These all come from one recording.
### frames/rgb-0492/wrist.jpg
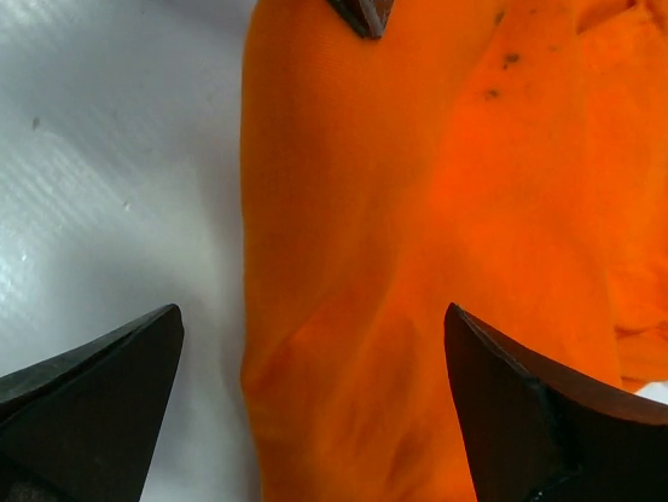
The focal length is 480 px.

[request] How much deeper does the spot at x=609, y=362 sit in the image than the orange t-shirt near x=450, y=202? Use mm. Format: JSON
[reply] {"answer_mm": 29}
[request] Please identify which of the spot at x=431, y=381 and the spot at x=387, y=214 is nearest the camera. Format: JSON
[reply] {"answer": "spot at x=387, y=214"}
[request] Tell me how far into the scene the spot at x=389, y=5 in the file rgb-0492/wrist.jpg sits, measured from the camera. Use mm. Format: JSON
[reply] {"answer_mm": 112}
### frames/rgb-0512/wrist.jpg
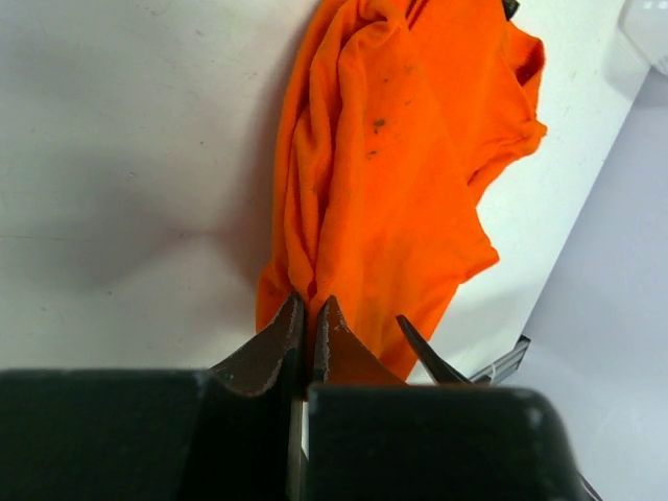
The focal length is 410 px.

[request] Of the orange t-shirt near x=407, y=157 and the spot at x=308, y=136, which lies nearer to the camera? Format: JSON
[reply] {"answer": "spot at x=308, y=136"}
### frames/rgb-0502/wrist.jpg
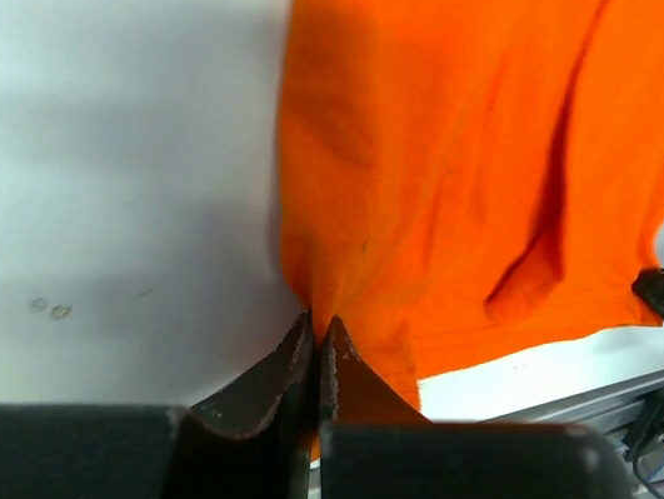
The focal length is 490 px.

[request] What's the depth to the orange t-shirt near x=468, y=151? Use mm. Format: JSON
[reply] {"answer_mm": 167}
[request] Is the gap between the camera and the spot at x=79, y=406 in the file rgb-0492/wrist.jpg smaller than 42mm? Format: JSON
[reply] {"answer": false}
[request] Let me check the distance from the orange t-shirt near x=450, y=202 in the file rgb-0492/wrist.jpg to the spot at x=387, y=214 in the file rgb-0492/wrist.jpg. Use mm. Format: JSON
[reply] {"answer_mm": 51}
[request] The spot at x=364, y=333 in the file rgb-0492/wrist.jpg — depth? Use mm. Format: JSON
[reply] {"answer_mm": 156}
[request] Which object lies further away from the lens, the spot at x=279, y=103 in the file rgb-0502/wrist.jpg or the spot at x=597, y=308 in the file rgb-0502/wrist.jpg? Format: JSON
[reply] {"answer": "spot at x=597, y=308 in the file rgb-0502/wrist.jpg"}
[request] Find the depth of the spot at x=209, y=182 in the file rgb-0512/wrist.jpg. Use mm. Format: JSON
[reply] {"answer_mm": 171}
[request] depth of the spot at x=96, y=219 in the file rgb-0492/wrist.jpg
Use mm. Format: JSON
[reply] {"answer_mm": 155}
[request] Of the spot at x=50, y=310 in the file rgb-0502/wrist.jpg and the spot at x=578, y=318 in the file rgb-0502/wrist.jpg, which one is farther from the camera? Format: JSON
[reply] {"answer": "spot at x=578, y=318 in the file rgb-0502/wrist.jpg"}
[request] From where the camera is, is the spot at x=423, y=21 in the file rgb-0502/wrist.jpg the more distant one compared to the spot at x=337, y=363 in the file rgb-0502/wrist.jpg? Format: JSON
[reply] {"answer": true}
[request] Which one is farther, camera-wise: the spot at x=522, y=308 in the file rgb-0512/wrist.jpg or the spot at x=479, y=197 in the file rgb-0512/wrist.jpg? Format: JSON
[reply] {"answer": "spot at x=522, y=308 in the file rgb-0512/wrist.jpg"}
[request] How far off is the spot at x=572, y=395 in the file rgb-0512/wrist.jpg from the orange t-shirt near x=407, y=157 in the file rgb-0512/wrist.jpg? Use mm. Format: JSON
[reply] {"answer_mm": 746}
